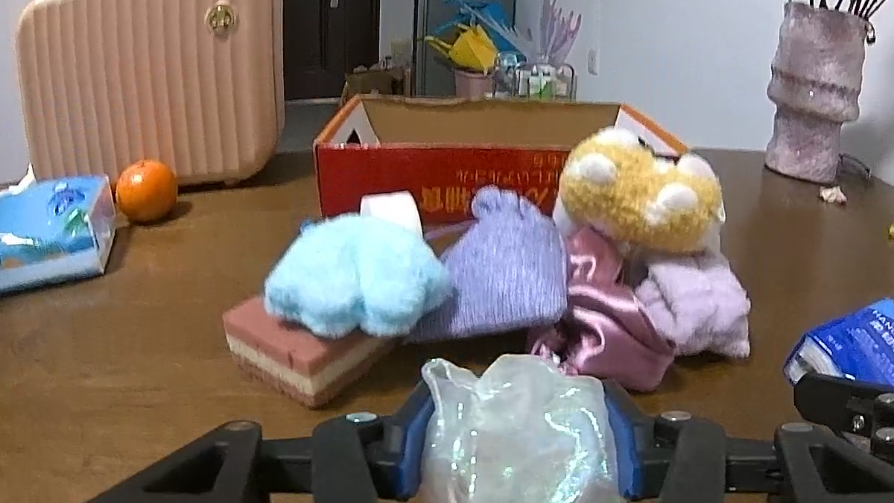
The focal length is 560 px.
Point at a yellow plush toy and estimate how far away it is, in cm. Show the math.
Position in the image: (650, 203)
Endpoints: (561, 176), (722, 204)
Size in the image = sqrt((722 - 561)^2 + (204 - 176)^2) = 163 px
True size ≈ 9.8 cm
Distance = focal length * true size / size in the image = 560 * 9.8 / 163 = 33.7 cm
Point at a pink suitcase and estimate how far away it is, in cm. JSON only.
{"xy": [161, 54], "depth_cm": 43.5}
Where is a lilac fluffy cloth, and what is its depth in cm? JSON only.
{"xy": [691, 296], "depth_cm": 30.7}
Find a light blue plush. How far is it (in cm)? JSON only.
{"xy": [352, 273], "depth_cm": 26.2}
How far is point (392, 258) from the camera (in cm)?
27.1
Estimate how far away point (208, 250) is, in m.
0.40
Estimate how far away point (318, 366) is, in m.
0.25
